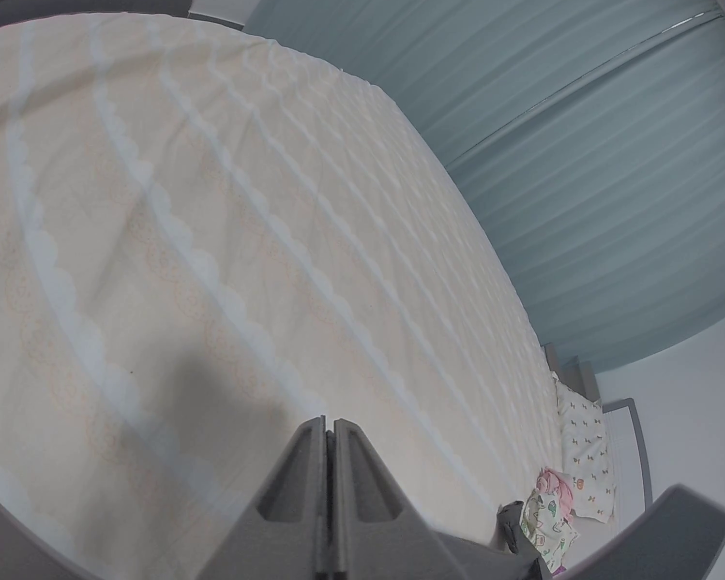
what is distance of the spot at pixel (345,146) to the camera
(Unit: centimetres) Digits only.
36.4
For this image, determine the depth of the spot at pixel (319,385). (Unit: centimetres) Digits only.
16.8
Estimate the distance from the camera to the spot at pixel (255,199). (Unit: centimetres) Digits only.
19.0
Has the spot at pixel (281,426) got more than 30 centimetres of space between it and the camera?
No
